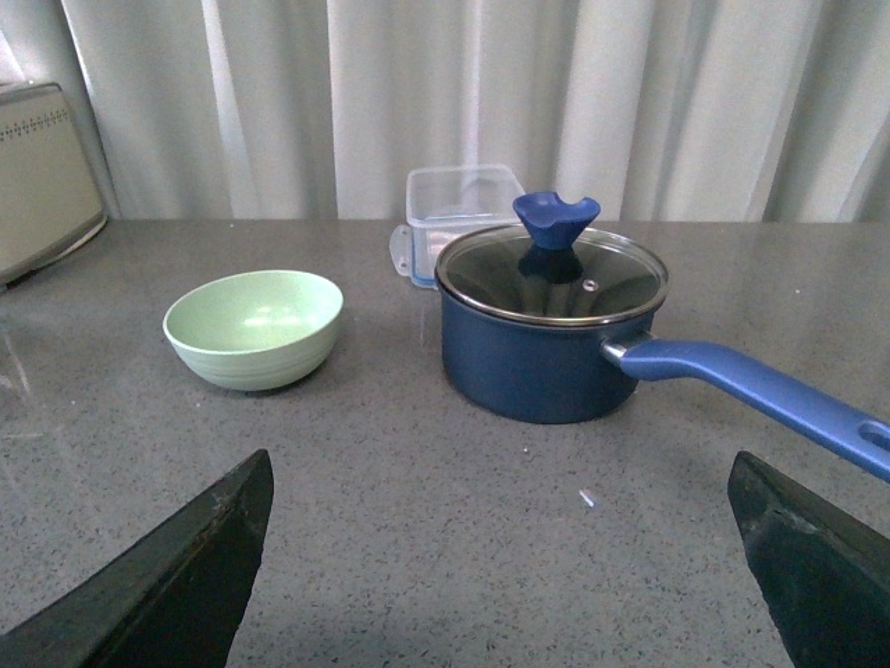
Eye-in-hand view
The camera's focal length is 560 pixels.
[request] Ignoring left-right and up-down, how far ahead of the fingers along the gripper's axis is the green bowl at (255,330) (cm)? Round it.
[reply] 35 cm
[request] Do you need to move left to be aligned with the green bowl?
[reply] Yes
